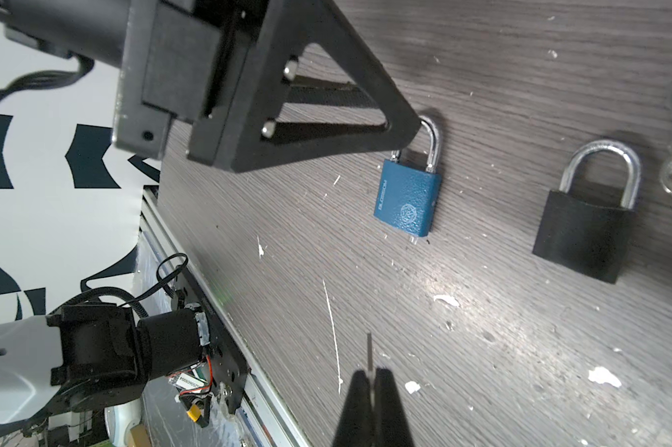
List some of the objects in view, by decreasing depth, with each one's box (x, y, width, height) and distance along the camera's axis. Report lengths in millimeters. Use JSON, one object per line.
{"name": "blue padlock", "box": [374, 116, 68, 121], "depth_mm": 190}
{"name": "black padlock", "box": [532, 139, 109, 144], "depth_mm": 133}

